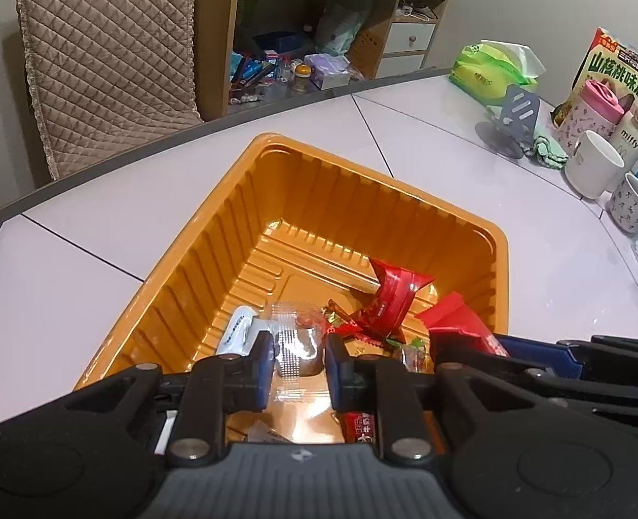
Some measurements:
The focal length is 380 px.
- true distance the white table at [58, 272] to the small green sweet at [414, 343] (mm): 284
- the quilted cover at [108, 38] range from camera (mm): 659
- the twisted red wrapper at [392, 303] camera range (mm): 255
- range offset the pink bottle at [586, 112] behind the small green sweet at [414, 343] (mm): 227
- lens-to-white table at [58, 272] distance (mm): 249
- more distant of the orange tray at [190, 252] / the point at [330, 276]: point at [330, 276]
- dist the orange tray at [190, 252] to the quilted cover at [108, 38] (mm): 784
